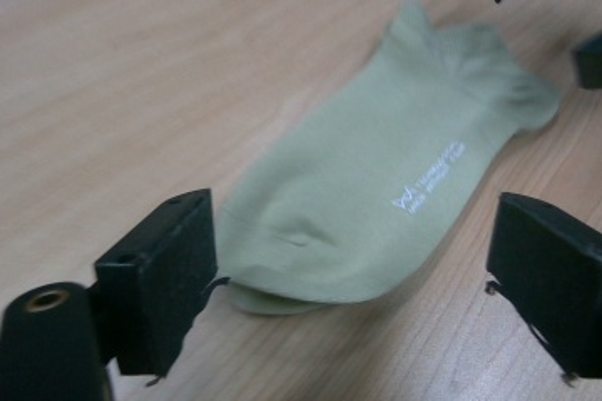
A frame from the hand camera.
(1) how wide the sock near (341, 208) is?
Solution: About 0.083 m.
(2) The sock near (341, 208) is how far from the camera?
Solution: About 0.153 m.
